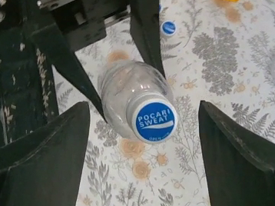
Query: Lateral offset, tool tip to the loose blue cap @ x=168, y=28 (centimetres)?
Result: right by 3.9 centimetres
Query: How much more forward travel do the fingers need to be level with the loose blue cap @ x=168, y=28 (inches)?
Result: 12.7 inches
